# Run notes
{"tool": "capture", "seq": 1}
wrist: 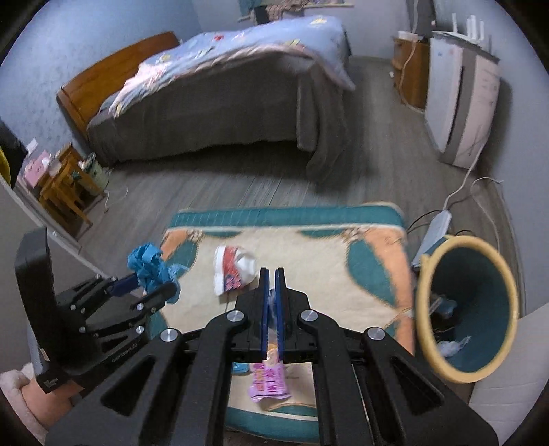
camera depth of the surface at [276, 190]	80.5 cm.
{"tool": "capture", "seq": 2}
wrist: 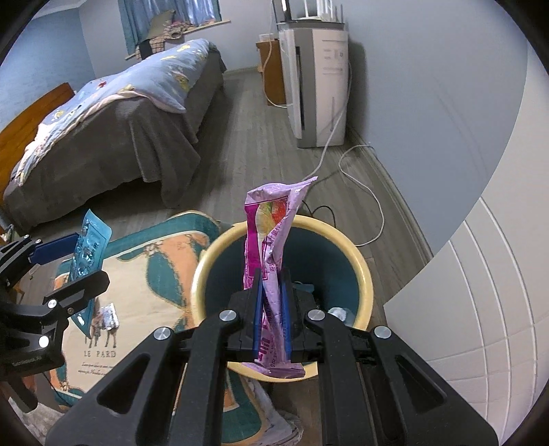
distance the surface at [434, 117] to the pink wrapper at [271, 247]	53.6 cm.
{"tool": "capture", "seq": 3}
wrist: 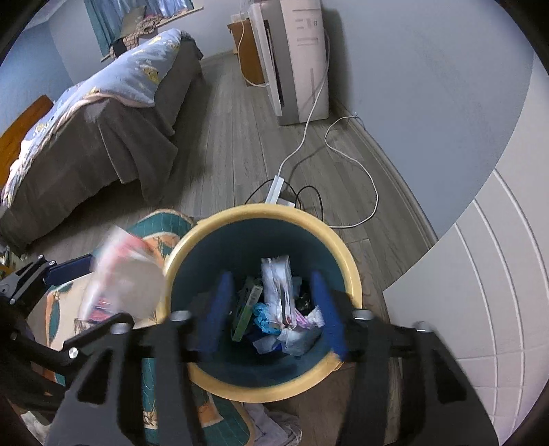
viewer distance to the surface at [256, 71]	114.3 cm.
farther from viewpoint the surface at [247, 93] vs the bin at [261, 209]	The surface at [247, 93].
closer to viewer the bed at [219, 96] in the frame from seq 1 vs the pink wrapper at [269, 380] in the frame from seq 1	The pink wrapper.
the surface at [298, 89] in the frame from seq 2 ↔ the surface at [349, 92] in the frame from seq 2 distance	23.4 cm.
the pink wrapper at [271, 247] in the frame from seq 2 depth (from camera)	10.6 cm.
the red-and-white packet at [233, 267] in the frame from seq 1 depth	36.3 cm.
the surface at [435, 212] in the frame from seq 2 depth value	43.1 cm.
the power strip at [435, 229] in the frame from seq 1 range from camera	50.4 cm.
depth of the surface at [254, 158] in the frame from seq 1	96.2 cm.
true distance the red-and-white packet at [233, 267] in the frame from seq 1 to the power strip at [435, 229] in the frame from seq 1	59.0 cm.
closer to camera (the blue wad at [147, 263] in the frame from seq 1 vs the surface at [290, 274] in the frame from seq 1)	The blue wad at [147, 263] in the frame from seq 1.
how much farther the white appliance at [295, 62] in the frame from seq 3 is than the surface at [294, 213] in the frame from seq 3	32.6 cm.
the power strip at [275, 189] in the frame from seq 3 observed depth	57.2 cm.
